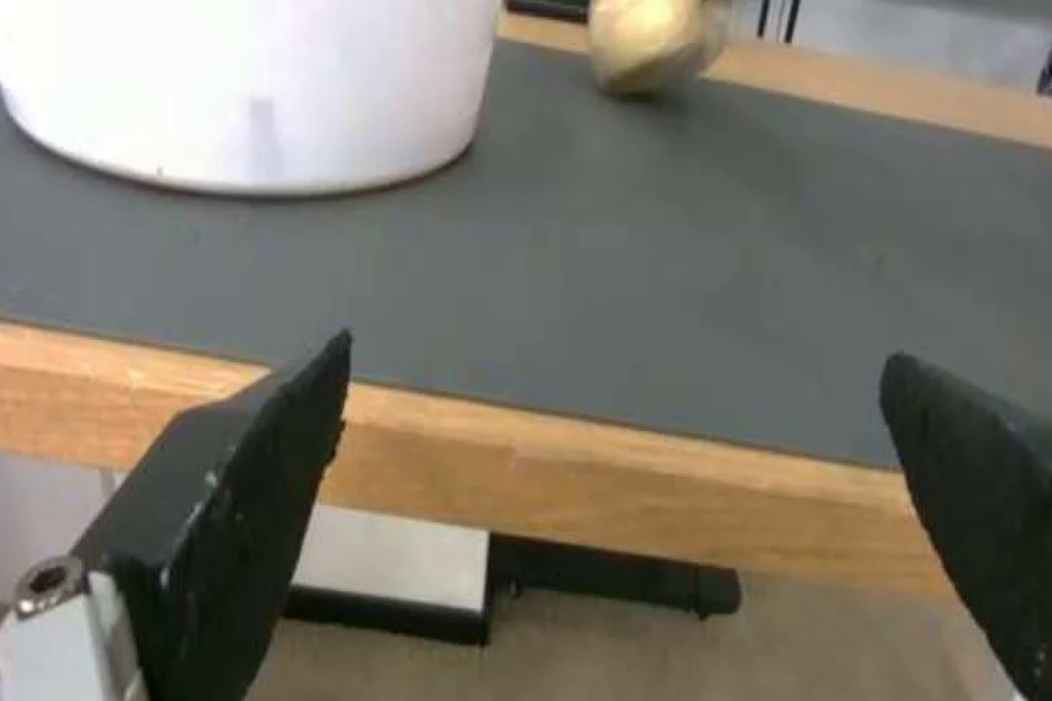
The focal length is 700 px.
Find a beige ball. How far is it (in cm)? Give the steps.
Location: (648, 7)
Edges: (590, 22), (701, 22)
Size in pixels = 701 - 590 = 111 px
Actual size: about 6.8 cm
Distance from the camera = focal length * actual size / size in pixels = 700 * 6.8 / 111 = 42.9 cm
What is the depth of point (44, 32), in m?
0.234
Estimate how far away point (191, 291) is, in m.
0.218
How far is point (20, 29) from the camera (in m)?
0.236
